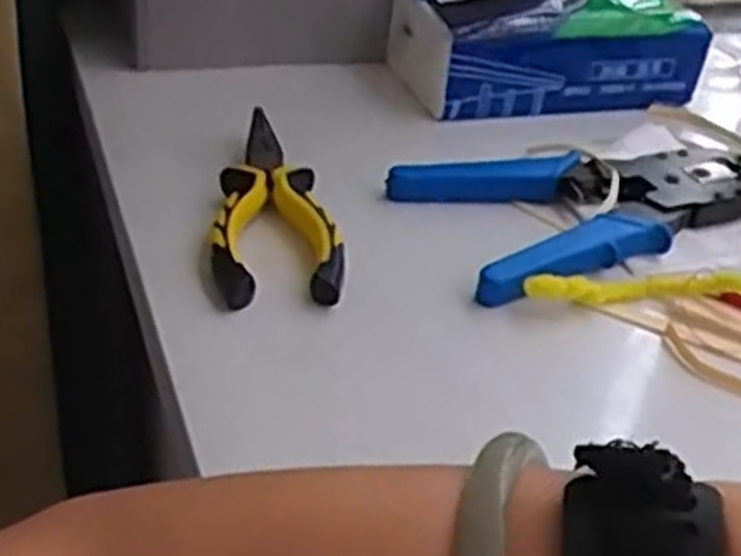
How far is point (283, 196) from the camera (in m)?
0.466
